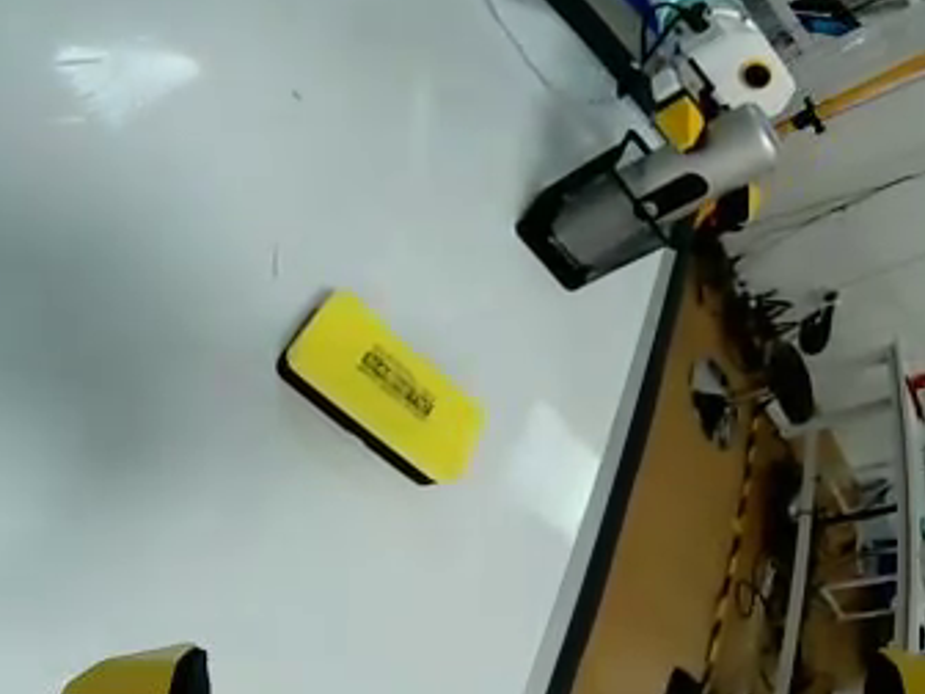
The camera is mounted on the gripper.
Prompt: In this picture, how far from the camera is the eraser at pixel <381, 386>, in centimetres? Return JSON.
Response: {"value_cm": 28.9}

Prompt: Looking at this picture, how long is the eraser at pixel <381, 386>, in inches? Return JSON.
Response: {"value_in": 4.6}

